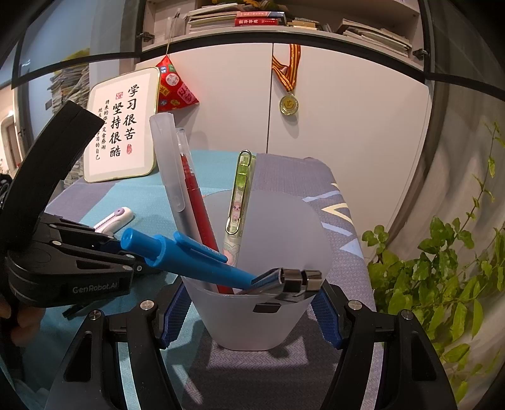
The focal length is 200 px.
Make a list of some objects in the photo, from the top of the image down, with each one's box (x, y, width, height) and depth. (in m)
1. red triangular sachet: [156, 55, 43, 57], 0.464 m
2. framed calligraphy sign: [84, 67, 76, 115], 0.312 m
3. gold medal: [280, 94, 19, 22], 0.480 m
4. red pen: [181, 149, 53, 145], 0.090 m
5. green floral pen: [223, 150, 33, 116], 0.102 m
6. blue pen: [121, 228, 135, 61], 0.056 m
7. silver nail clipper: [238, 268, 86, 35], 0.062 m

